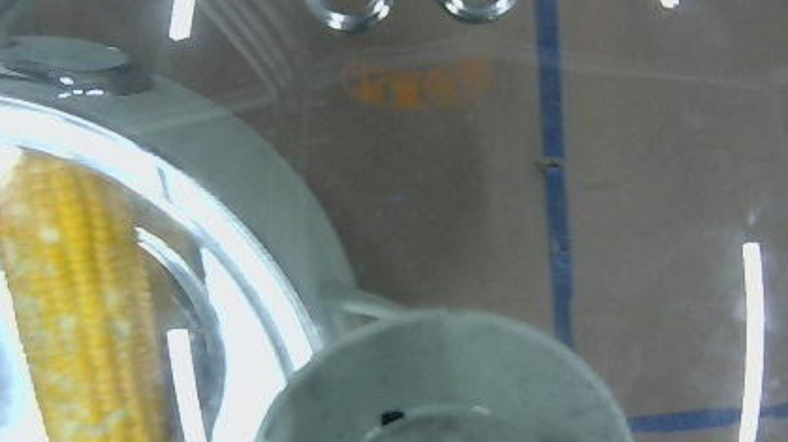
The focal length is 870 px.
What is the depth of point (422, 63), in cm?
38.7
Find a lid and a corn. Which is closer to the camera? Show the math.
Lid: pixel (582, 98), depth ≈ 39.2 cm
Corn: pixel (68, 249), depth ≈ 30.5 cm
Depths: 30.5 < 39.2
Answer: corn
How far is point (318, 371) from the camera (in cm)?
15.2
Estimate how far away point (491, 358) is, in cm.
15.1
